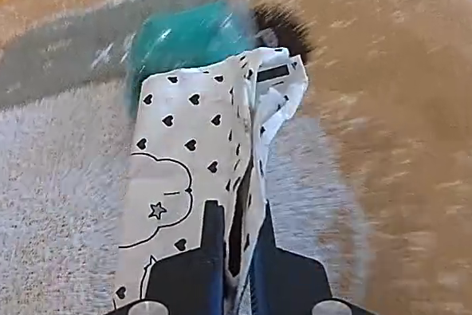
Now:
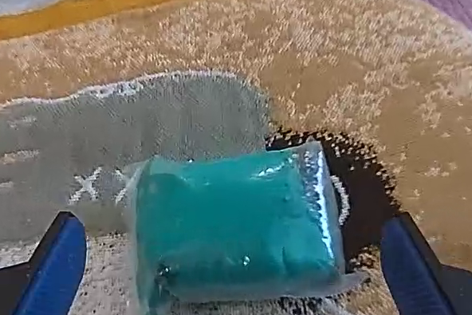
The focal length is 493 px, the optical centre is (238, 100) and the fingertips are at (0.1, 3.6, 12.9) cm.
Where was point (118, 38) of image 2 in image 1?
out of view
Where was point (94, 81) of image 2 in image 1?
out of view
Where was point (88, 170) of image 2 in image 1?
[105, 45]
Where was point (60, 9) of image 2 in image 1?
out of view
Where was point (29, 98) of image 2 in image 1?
[67, 11]
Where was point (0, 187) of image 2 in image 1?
[43, 66]
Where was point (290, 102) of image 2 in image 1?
out of view
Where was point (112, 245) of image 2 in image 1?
[116, 85]
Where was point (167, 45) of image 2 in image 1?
out of view
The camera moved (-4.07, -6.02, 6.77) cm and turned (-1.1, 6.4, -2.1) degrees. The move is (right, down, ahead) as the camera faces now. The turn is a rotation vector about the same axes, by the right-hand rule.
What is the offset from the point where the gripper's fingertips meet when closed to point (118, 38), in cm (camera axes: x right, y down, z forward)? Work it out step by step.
Same point in image 1: out of view, so can't triangulate
Depth by eye ~ 20.8 cm
Right of the camera ~ -5.2 cm
Down from the camera ~ -2.7 cm
Offset = (right, down, depth) - fingertips = (-5.2, -2.7, 20.8) - (0.1, 3.6, 12.9) = (-5.3, -6.3, 7.9) cm
Between the fingers? no
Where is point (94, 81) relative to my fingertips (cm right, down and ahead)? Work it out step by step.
Same point in image 1: out of view, so can't triangulate
Depth by eye ~ 19.2 cm
Right of the camera ~ -5.8 cm
Down from the camera ~ -0.8 cm
Offset = (right, down, depth) - fingertips = (-5.8, -0.8, 19.2) - (0.1, 3.6, 12.9) = (-5.9, -4.4, 6.3) cm
Between the fingers? no
